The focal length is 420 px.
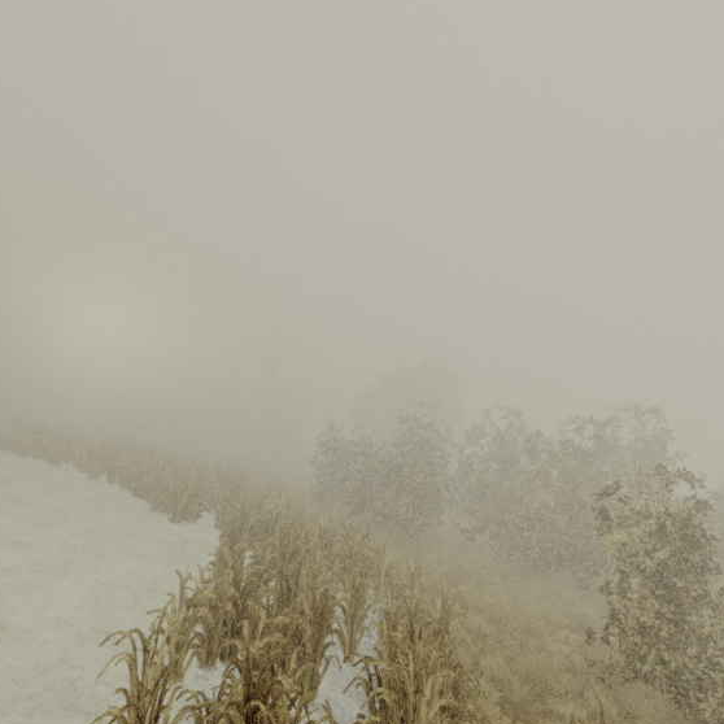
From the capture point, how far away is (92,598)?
32.7 feet

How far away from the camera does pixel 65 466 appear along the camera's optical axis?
25.2 meters

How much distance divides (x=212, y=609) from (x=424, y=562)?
30.1ft

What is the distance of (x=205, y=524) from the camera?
17.7m

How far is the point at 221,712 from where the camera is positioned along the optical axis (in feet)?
12.7

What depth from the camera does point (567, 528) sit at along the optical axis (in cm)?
1462

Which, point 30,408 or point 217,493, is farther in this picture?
point 30,408

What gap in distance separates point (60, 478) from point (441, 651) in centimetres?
2437

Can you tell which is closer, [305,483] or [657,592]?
[657,592]

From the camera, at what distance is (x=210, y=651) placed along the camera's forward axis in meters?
7.12

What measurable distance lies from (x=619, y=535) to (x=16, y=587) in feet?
44.1

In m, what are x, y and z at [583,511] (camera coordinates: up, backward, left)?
(-5.68, -15.66, -8.35)

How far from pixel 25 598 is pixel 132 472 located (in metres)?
11.7

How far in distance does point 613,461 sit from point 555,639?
8584 millimetres

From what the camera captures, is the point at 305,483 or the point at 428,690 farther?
the point at 305,483

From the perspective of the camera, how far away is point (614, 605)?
803cm

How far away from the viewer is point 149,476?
60.2 ft

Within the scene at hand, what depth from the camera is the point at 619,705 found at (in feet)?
24.3

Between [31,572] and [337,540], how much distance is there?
787 cm

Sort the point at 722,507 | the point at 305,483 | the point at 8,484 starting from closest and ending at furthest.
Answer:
the point at 722,507 → the point at 8,484 → the point at 305,483

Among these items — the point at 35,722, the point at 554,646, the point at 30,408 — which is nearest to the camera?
the point at 35,722

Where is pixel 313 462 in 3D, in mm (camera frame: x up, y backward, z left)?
(-6533, -26841, 3124)
